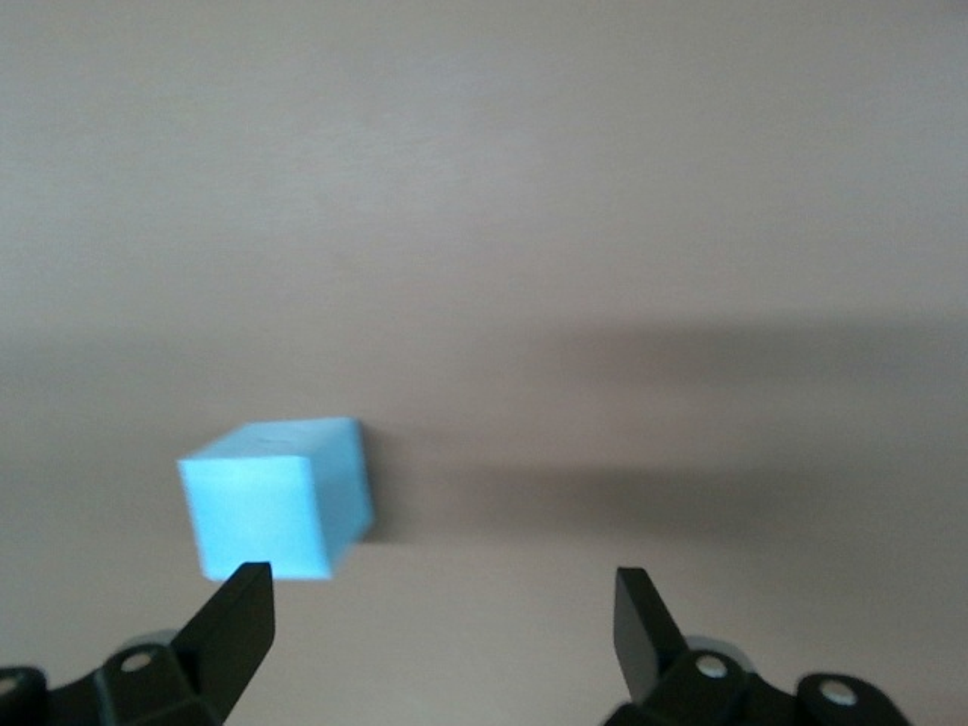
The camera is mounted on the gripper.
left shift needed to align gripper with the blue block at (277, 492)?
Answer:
Yes.
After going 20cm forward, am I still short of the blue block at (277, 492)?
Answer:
No.
